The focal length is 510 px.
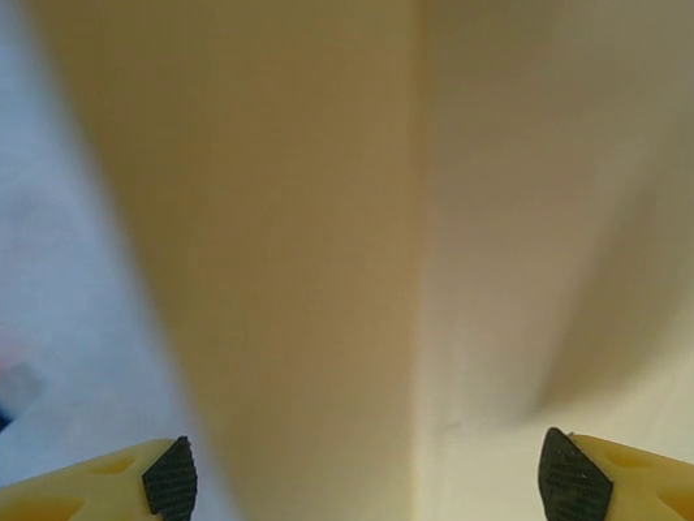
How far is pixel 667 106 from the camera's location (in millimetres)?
87

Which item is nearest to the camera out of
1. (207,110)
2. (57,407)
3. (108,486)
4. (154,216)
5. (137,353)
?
(108,486)

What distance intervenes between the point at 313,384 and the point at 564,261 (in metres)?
0.10

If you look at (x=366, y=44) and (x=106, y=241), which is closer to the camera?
(x=366, y=44)

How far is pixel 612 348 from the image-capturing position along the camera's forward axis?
0.401 ft

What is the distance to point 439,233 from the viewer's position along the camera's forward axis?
12.2 centimetres

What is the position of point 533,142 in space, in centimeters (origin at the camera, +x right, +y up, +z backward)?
(3.7, 2.3, -10.0)

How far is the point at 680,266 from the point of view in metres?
0.10

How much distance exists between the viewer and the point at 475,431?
16.4cm

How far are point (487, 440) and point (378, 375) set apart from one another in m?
0.04

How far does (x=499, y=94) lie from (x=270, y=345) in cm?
11.8

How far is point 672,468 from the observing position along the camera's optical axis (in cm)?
7.2

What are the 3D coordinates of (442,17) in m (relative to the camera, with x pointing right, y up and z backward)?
(0.017, 0.044, -0.093)

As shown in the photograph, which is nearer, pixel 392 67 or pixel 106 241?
pixel 392 67

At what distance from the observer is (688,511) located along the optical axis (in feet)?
0.23

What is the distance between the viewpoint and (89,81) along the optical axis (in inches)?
5.37

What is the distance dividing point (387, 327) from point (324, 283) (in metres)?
0.02

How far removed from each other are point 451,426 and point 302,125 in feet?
0.36

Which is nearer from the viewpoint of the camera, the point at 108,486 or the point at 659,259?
the point at 108,486

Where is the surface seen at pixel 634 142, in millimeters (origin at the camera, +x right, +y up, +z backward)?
(53, 22, -93)

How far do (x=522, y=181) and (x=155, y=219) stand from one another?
111 millimetres

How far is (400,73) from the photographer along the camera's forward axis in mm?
103

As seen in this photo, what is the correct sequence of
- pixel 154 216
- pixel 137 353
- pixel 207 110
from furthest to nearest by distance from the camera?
pixel 137 353
pixel 154 216
pixel 207 110
